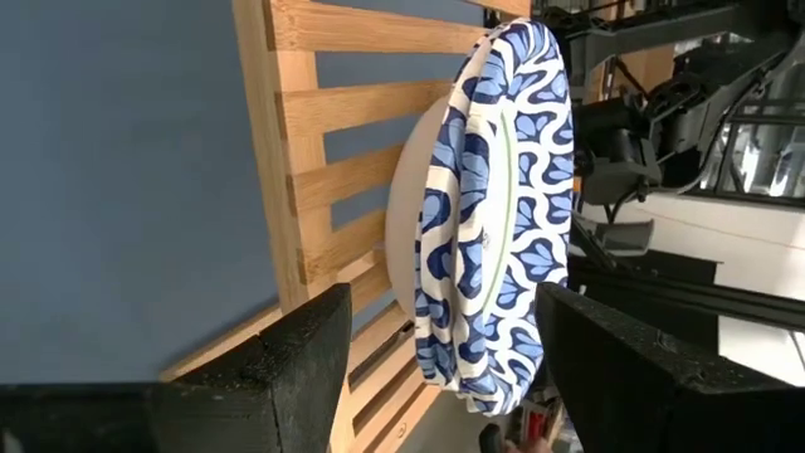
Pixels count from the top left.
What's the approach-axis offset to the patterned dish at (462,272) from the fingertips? Around 38 millimetres forward.
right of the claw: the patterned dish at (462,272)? Yes
